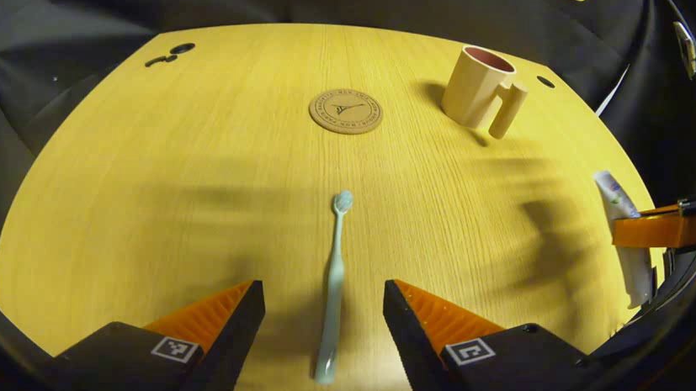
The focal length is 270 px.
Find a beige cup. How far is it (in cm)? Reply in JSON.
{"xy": [482, 77], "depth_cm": 26.5}
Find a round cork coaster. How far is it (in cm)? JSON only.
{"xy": [344, 108], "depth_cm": 31.9}
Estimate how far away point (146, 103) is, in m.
0.311
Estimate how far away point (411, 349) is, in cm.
8.5
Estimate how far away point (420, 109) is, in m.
0.342
